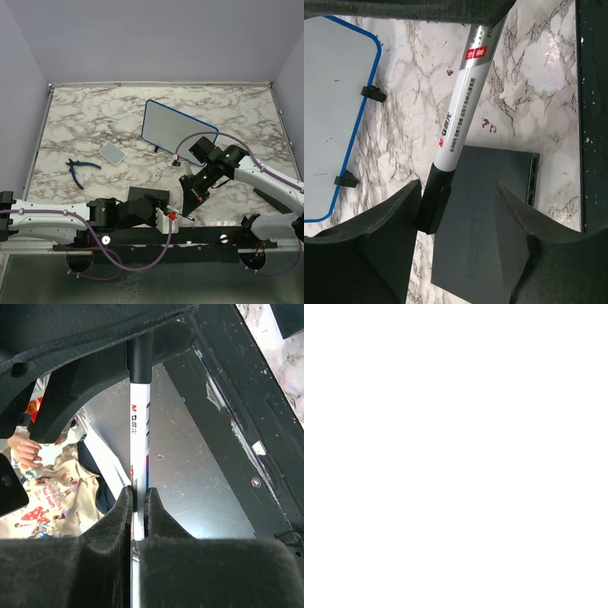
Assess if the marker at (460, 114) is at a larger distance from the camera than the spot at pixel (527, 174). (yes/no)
No.
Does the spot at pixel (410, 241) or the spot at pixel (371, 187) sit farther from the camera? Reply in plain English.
The spot at pixel (371, 187) sits farther back.
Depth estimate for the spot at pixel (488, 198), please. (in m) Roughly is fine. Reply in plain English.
About 0.24 m from the camera.
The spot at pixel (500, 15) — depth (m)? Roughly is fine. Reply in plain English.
0.08 m from the camera.
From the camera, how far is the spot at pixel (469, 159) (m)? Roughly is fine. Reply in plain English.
Looks like 0.25 m.
